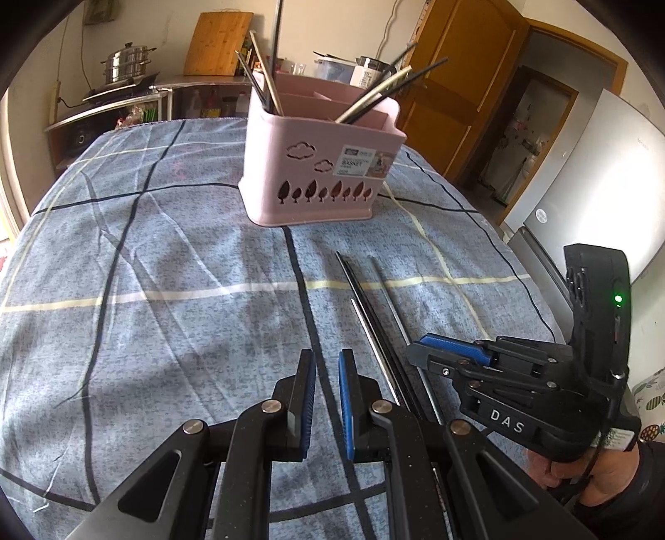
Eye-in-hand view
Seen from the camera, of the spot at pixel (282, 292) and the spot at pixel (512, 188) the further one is the spot at pixel (512, 188).
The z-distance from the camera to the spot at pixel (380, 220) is 12 in.
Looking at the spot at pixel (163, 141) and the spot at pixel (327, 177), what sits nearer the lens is the spot at pixel (327, 177).
